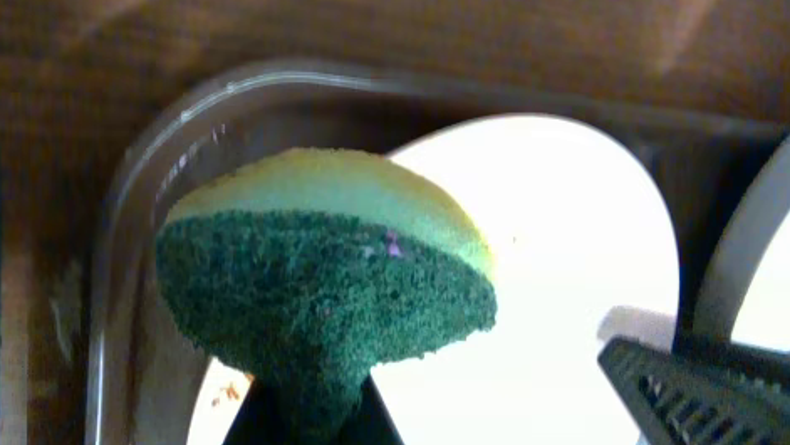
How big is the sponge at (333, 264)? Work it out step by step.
Actual span: about 4.4 cm
Endpoints: (215, 354), (436, 187)
Span in the image = sqrt((436 - 215)^2 + (354 - 187)^2) = 277 px
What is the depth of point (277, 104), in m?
0.144
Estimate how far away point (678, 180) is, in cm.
22.4
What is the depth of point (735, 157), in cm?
23.7
